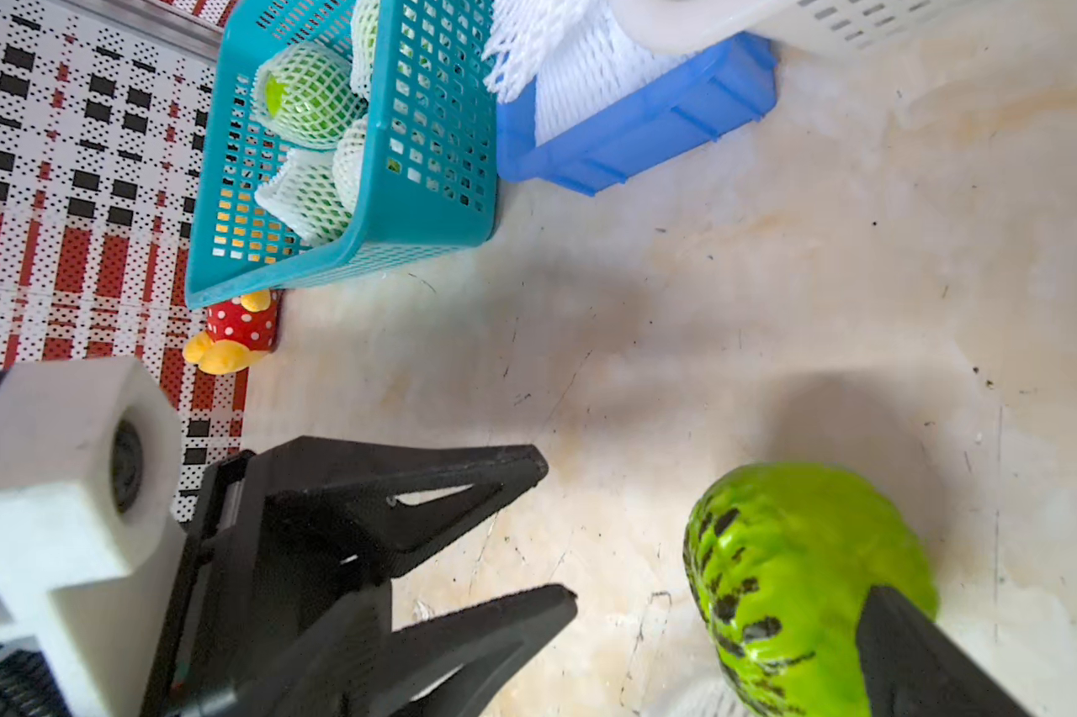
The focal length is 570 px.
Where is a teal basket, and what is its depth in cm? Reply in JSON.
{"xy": [436, 65], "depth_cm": 33.5}
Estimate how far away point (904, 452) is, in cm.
20.2
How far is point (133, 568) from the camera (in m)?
0.112
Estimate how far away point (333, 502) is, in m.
0.177
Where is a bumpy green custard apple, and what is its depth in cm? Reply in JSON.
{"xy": [795, 535], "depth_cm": 16.0}
